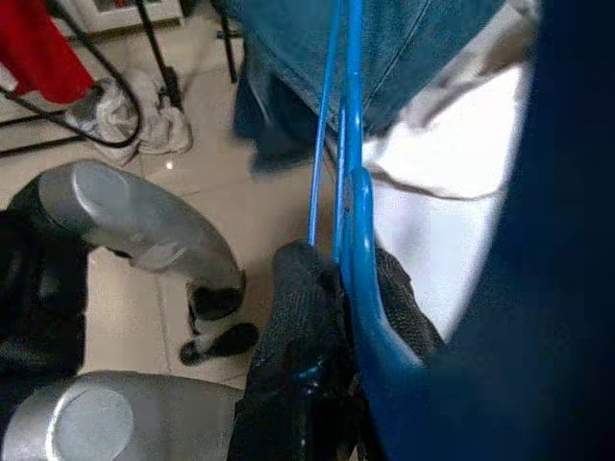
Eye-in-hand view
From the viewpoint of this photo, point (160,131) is 119.3 cm away.
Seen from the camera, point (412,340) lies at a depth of 6.8 cm.
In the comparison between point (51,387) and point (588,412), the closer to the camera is point (588,412).
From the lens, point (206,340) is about 85.6 cm away.
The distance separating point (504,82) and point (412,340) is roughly 30.0 cm.
